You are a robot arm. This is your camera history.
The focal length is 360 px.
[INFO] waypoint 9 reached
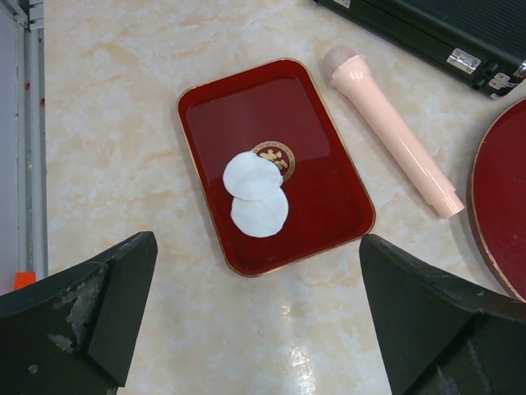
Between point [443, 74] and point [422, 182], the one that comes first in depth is point [422, 182].
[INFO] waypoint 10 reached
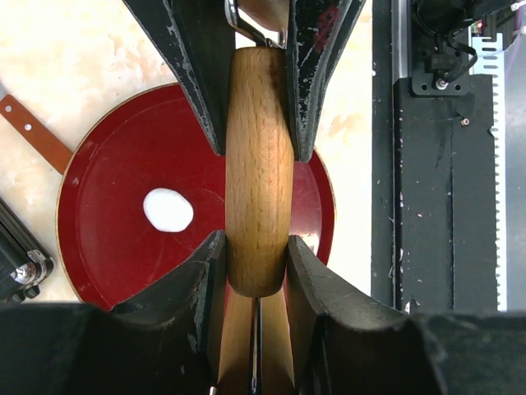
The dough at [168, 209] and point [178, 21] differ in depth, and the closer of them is point [178, 21].
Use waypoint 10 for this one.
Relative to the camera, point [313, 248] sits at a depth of 412 millimetres.
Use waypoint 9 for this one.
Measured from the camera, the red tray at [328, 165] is 414 millimetres away.
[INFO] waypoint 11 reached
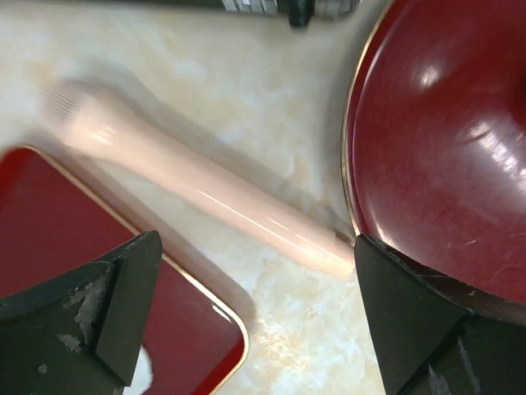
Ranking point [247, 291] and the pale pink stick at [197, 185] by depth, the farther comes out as point [247, 291].
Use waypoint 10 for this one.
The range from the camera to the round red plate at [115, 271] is 397 millimetres.
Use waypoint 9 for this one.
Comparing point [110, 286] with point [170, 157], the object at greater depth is point [170, 157].
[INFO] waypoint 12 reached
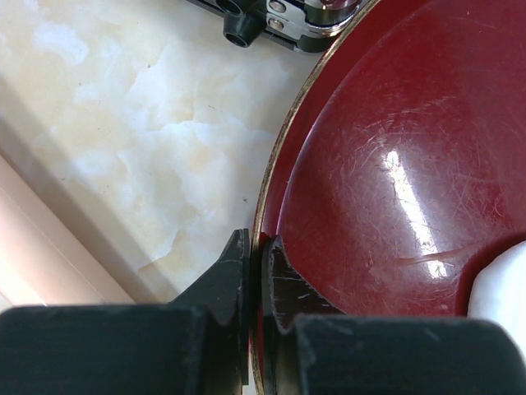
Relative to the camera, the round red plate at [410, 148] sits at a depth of 151 millimetres.
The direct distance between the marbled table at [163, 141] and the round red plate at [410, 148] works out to 107 millimetres.
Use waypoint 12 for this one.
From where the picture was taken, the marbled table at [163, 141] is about 157 millimetres away.
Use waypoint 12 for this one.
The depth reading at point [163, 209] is 158 millimetres.
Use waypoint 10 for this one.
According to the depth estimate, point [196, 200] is 404 millimetres from the camera.
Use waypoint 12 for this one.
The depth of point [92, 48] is 155 millimetres.
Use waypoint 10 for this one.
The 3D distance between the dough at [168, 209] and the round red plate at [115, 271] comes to 100 millimetres.
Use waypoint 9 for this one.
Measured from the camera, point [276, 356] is 356 millimetres away.
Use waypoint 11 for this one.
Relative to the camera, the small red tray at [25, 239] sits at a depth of 287 millimetres.
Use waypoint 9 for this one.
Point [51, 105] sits 450 millimetres from the camera.
